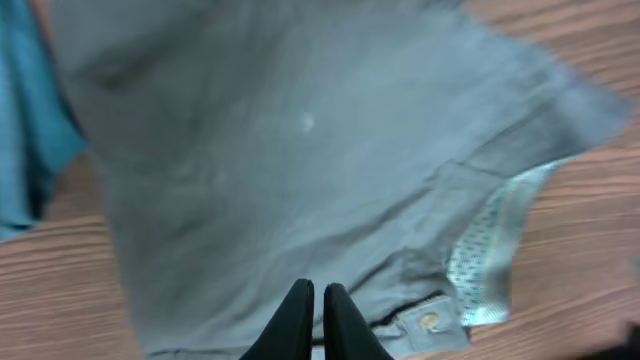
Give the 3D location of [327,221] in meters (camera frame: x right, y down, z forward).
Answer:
(0.005, 0.031, 0.247)

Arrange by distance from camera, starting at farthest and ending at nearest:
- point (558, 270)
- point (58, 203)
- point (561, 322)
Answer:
point (561, 322), point (558, 270), point (58, 203)

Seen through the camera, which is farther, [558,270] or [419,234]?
[558,270]

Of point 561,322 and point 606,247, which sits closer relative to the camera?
point 606,247

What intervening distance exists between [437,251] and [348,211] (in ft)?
0.272

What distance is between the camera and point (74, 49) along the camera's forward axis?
0.178 meters

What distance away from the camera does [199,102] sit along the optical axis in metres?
0.200

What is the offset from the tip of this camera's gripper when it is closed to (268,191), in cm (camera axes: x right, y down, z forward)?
(-3.6, -2.6, 13.4)

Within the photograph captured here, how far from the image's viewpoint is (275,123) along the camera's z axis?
8.41 inches

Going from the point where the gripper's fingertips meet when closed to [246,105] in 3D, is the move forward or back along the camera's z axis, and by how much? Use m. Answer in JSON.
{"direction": "forward", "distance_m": 0.111}

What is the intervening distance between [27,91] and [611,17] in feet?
1.229

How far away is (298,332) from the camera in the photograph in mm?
64

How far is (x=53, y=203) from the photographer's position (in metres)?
0.205

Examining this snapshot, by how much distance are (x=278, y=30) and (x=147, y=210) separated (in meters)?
0.145

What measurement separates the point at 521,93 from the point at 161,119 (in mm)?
253

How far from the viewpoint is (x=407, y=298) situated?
26.3 centimetres

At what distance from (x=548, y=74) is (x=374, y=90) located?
0.447 feet

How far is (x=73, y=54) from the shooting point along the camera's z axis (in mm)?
179

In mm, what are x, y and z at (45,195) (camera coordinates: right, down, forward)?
(-156, 8, 182)

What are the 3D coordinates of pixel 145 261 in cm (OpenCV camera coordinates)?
(-12.6, 5.8, 23.2)

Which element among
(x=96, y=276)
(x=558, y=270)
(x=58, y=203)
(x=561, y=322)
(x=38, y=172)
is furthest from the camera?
(x=561, y=322)

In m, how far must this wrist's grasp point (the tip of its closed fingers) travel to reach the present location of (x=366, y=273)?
0.183

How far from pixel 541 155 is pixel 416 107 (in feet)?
0.397

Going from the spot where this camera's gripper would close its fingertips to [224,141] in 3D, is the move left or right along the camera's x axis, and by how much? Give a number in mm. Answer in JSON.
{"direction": "left", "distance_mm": 62}

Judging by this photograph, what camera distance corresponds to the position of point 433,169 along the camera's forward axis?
25.0 cm

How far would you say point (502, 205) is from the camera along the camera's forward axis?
0.262 meters
